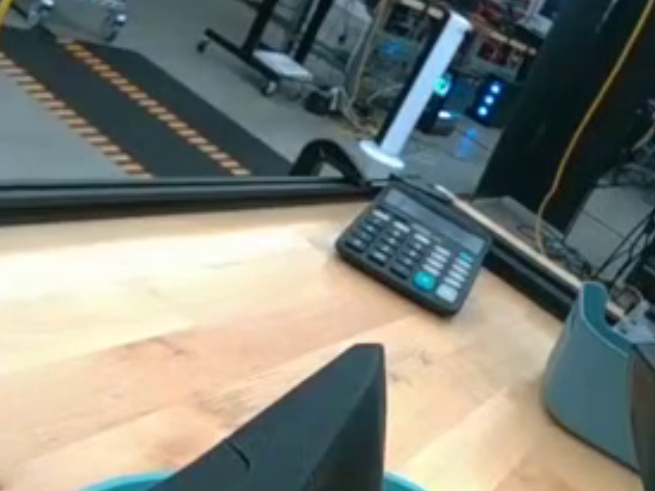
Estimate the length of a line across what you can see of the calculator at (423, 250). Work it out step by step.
Actual span ≈ 11.6 cm
Edges: (363, 215), (474, 280)
Span in the image = √((474 - 363)² + (280 - 215)²) = 129 px
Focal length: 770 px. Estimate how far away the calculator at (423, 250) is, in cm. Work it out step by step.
Distance from the camera = focal length · actual span / span in the image = 770 · 11.6 / 129 = 69.2 cm
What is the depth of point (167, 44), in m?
4.514
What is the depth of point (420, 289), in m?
0.643
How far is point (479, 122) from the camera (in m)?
5.885
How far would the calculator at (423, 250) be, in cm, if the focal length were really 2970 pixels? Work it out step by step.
Distance from the camera = focal length · actual span / span in the image = 2970 · 11.6 / 129 = 267.1 cm
